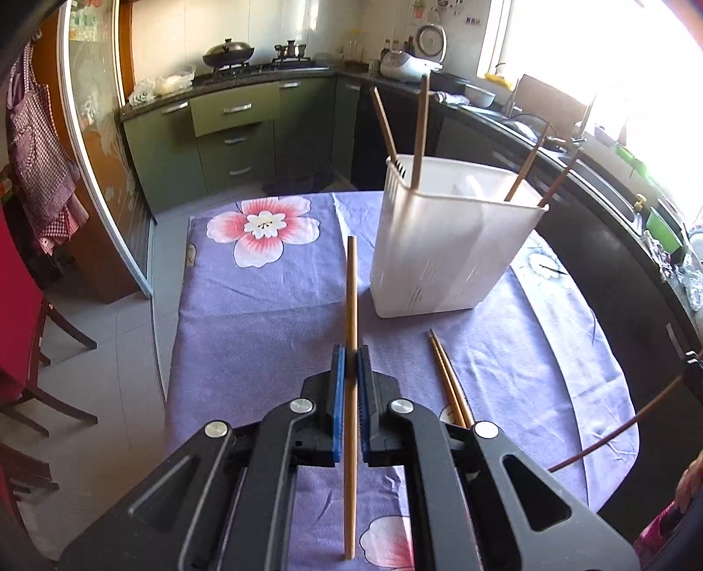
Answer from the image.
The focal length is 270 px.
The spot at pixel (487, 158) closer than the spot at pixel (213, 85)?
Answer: Yes
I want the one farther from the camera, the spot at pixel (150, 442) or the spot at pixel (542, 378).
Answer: Depth comparison of the spot at pixel (150, 442) and the spot at pixel (542, 378): the farther is the spot at pixel (150, 442).
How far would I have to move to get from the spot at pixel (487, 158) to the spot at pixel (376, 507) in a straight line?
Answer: In the real scene, the spot at pixel (487, 158) and the spot at pixel (376, 507) are separated by 0.963 metres, point to point.
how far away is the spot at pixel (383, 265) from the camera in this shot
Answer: From where the picture was taken, the spot at pixel (383, 265) is about 0.234 metres away.
